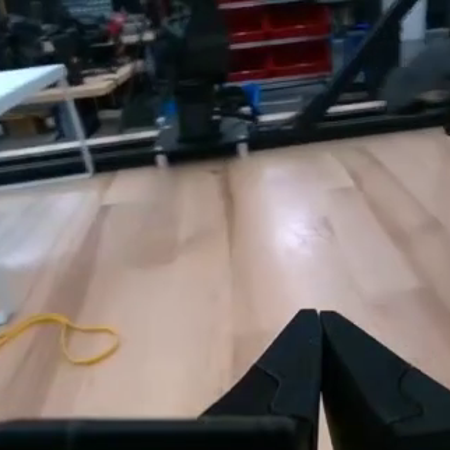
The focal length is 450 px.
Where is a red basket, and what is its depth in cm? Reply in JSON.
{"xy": [301, 57], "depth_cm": 346.3}
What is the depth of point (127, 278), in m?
0.365
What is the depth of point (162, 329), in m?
0.305
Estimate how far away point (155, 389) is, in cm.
25.8
